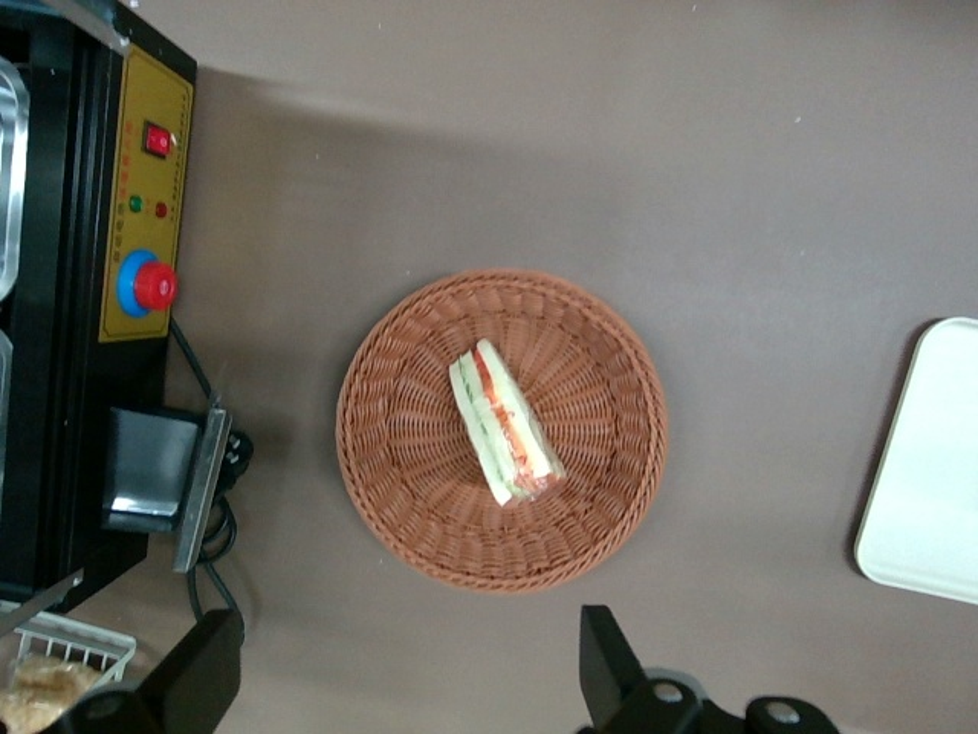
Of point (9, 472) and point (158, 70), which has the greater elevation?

point (9, 472)

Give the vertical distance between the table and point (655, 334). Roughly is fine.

0 mm

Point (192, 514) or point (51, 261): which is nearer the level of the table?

point (192, 514)

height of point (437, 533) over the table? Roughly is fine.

28 mm

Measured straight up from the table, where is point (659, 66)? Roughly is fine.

0 mm

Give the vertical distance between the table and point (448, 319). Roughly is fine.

20 mm

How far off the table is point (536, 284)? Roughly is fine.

53 mm

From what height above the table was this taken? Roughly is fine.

575 mm

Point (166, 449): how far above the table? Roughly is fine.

95 mm

